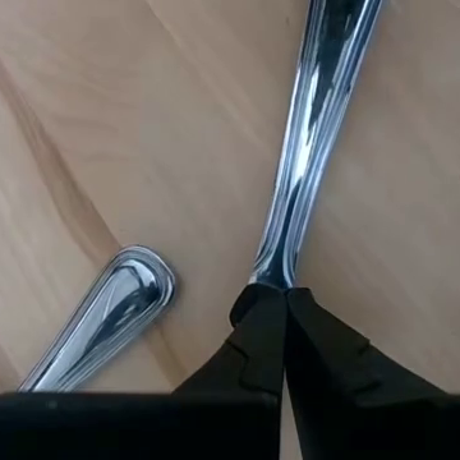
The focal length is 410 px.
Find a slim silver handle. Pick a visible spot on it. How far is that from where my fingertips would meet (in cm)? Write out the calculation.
Where the fingertips would meet: at (283, 302), depth ≈ 10.9 cm
Slim silver handle: at (129, 295), depth ≈ 11.0 cm
Ahead = object depth - fingertip depth = 11.0 - 10.9 = 0.1 cm
Right of the fingertips ≈ -4.1 cm
Down from the fingertips ≈ -0.1 cm
Distance = √(ahead² + right² + down²) = √(0.1² + (-4.1)² + (-0.1)²) = 4.1 cm
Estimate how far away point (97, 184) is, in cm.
11.8
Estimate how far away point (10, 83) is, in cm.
12.3
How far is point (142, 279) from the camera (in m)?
0.11
